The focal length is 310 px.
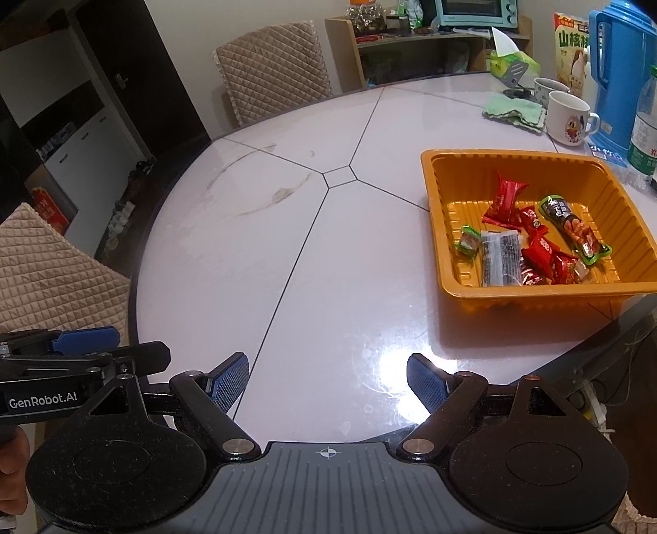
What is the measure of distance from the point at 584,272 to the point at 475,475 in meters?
0.329

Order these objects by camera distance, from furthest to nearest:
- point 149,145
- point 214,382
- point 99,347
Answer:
point 149,145
point 99,347
point 214,382

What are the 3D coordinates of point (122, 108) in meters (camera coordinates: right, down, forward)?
(-2.051, -1.749, 2.168)

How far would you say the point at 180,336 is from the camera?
0.348 m

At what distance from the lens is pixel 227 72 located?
993 mm

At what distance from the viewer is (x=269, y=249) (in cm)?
39.5

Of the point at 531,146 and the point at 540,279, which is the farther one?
the point at 531,146

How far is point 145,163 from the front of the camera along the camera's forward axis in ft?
8.314

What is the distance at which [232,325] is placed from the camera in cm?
33.9

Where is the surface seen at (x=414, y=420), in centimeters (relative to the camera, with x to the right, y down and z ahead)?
(7.4, 11.6, 23.8)

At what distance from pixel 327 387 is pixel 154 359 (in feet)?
0.532

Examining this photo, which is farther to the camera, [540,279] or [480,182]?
[480,182]

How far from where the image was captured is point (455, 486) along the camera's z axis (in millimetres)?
44

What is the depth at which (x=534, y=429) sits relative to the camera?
5.4 centimetres

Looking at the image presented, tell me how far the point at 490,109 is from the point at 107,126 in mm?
3053

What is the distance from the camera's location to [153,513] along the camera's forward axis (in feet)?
0.109

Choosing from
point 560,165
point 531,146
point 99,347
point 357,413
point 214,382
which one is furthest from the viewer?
point 531,146

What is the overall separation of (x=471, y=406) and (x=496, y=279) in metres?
0.229

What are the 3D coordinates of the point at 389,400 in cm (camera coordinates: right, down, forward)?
(5.3, 10.2, 25.4)

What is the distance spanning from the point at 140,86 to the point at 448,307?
325.4cm

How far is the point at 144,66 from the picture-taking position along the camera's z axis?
194.1 cm

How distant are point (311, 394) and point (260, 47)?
1286mm

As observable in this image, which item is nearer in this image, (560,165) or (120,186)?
(560,165)
